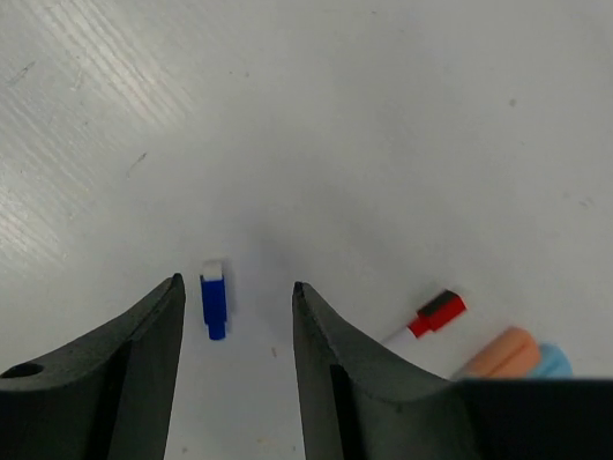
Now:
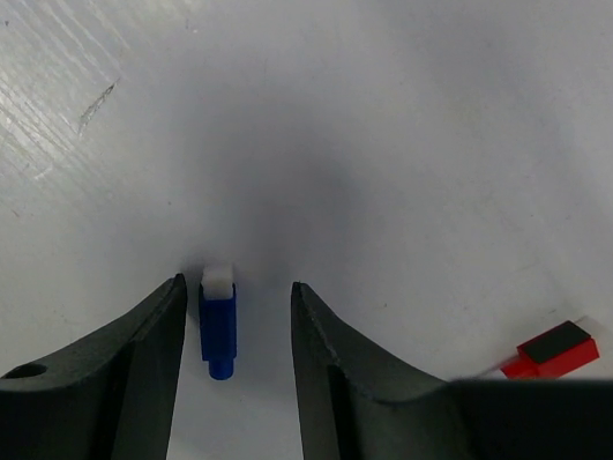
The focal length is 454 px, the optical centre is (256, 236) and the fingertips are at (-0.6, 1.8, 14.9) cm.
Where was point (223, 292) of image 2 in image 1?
[216, 276]
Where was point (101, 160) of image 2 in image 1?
[135, 197]
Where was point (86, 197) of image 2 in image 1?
[119, 221]
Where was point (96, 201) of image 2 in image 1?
[126, 223]
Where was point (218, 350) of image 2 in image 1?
[214, 317]
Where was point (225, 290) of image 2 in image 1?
[217, 273]
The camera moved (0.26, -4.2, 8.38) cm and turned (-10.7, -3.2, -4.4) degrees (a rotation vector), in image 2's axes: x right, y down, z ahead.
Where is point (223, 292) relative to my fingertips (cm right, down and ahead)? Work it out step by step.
In image 1: (216, 276)
Lens distortion: small
Without the rotation = (216, 276) rotated by (10.7, 3.2, 4.4) degrees = (242, 189)
Shift in y = 189 − 292 = -103 px
Pixels from centre = 189 − 236 = -47 px
Depth = (focal length × move down − pixels from centre × move ahead) ÷ shift = (454 × (-4.2) − (-47) × 8.38) ÷ (-103) = (-1906.8 − (-393.86)) ÷ (-103) = -1512.94 ÷ (-103) = 14.7 cm
Right of the camera = (x − centre x) × depth ÷ focal length = (223 − 256) × 14.7 ÷ 454 = -1.1 cm
Down from the camera = (y − centre y) × depth ÷ focal length = (292 − 236) × 14.7 ÷ 454 = 1.8 cm
From the fingertips = (right, down, depth) − fingertips = (-1.1, 1.8, 14.7) − (-0.6, 1.8, 14.9) = (-0.5, 0.0, -0.2) cm
Between the fingers? yes
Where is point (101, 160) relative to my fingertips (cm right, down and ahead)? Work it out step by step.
In image 1: (135, 197)
Lens distortion: small
Without the rotation = (135, 197) rotated by (10.7, 3.2, 4.4) degrees = (165, 102)
Shift in x = 165 − 101 = 64 px
Pixels from centre = 165 − 256 = -91 px
Depth = (focal length × move right − pixels from centre × move ahead) ÷ shift = (454 × 0.26 − (-91) × 8.38) ÷ 64 = (118.04 − (-762.58)) ÷ 64 = 880.62 ÷ 64 = 13.8 cm
Right of the camera = (x − centre x) × depth ÷ focal length = (101 − 256) × 13.8 ÷ 454 = -4.7 cm
Down from the camera = (y − centre y) × depth ÷ focal length = (160 − 236) × 13.8 ÷ 454 = -2.3 cm
From the fingertips = (right, down, depth) − fingertips = (-4.7, -2.3, 13.8) − (-0.6, 1.8, 14.9) = (-4.1, -4.1, -1.1) cm
Between the fingers? no
